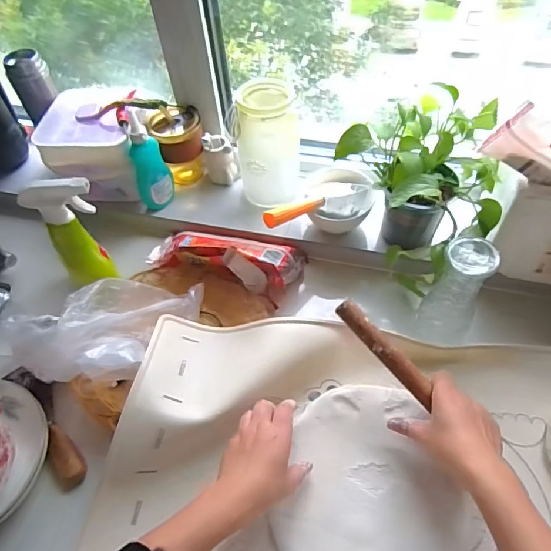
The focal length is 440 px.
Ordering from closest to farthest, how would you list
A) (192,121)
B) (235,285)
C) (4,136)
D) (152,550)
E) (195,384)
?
(152,550) < (195,384) < (235,285) < (192,121) < (4,136)

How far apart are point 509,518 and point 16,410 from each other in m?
0.569

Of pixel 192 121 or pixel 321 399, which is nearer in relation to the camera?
pixel 321 399

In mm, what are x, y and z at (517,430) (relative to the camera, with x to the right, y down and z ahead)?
(296, 191, 542)

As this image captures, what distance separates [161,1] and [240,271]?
1.292 feet

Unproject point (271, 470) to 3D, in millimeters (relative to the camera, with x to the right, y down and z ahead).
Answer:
(-4, 197, 445)

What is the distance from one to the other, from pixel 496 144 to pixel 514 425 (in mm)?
340

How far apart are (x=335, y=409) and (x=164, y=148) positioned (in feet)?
1.564

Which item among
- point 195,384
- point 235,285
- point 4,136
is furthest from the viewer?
point 4,136

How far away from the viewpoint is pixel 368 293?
82.6cm

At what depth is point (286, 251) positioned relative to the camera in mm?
669

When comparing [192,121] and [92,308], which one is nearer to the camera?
[92,308]

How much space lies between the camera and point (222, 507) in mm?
403

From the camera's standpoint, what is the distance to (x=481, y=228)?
1.804 feet

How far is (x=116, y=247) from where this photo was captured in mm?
823

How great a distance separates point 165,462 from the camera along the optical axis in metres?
0.526

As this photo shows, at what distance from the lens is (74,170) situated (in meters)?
0.774

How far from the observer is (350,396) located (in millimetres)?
569

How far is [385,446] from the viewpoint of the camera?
53.0cm

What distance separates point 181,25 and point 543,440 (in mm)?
733

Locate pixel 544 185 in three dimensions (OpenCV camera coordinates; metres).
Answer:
(0.314, -0.104, 0.515)

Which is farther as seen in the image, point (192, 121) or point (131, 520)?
point (192, 121)

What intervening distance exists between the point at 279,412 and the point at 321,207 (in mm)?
298
